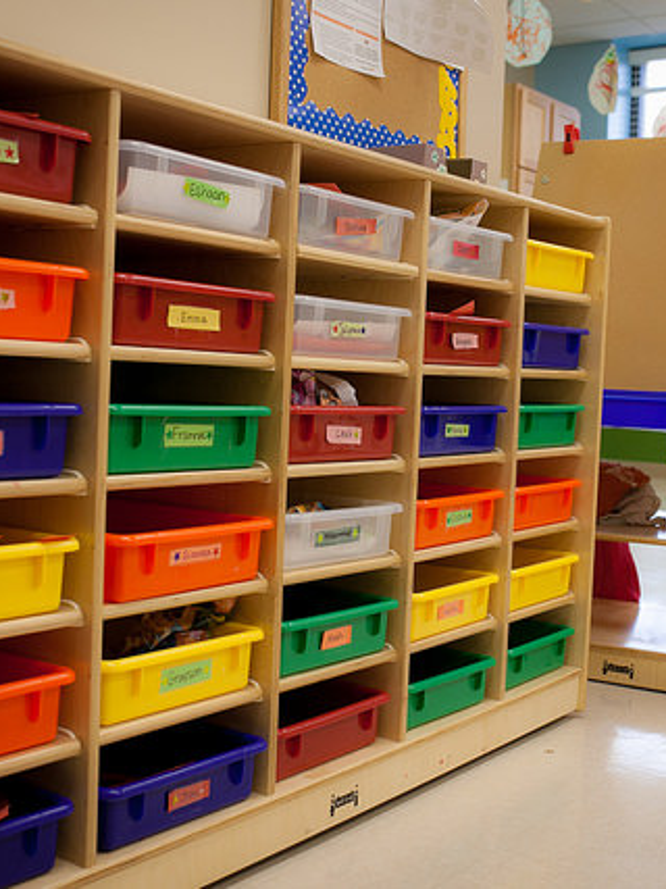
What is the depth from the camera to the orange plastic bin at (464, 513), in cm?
309.0
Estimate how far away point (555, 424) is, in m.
3.48
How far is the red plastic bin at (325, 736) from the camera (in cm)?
274.6
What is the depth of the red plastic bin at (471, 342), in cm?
305.5
